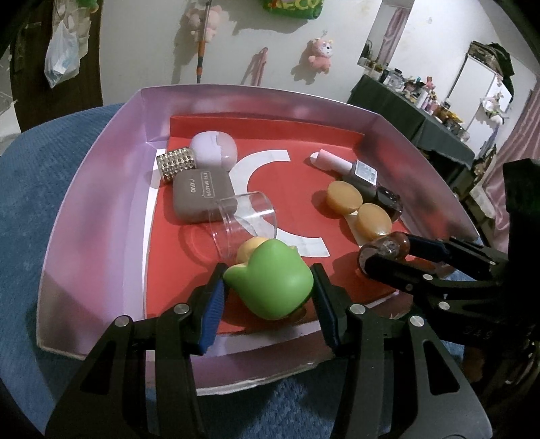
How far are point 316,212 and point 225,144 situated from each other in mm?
106

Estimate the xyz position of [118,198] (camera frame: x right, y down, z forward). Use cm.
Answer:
(-11.2, -1.3, 12.8)

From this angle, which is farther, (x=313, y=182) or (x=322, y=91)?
(x=322, y=91)

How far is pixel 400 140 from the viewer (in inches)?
8.88

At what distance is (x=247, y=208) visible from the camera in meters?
0.140

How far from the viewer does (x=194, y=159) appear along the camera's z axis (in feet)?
0.548

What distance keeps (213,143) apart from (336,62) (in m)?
1.483

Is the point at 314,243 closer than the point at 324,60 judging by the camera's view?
Yes

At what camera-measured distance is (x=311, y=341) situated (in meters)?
0.106

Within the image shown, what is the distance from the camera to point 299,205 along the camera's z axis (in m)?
0.190

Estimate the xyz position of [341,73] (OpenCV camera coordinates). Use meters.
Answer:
(0.538, -1.040, 1.191)

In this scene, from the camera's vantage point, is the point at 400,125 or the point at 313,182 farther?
the point at 400,125

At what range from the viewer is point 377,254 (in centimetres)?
13.2

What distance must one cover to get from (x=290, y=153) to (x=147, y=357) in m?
0.240

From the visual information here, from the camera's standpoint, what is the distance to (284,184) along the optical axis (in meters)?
0.203

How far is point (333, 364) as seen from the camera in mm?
107

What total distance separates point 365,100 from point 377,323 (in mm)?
1626

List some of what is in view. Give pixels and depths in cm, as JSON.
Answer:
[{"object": "taupe compact", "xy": [203, 195], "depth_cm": 14.8}]
